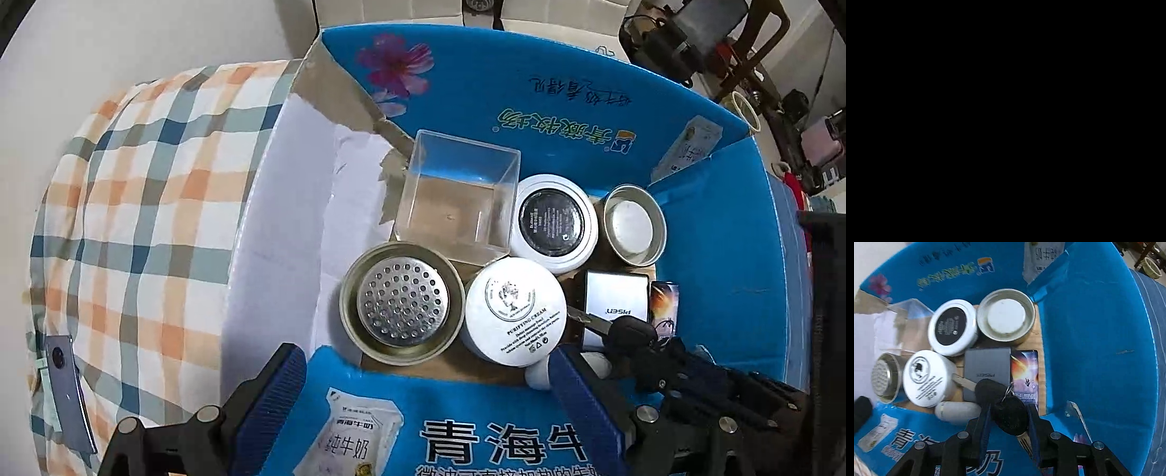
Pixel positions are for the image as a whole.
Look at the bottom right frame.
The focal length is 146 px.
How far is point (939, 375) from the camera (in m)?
0.138
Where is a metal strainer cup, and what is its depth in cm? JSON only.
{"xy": [883, 376], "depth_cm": 12.8}
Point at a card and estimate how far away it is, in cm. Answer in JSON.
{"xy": [1024, 372], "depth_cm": 12.0}
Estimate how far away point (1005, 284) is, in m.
0.150
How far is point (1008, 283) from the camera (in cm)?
14.8
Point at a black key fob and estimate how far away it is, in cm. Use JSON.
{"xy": [1010, 416], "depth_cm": 11.1}
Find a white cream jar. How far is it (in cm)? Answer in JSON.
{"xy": [927, 379], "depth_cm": 13.9}
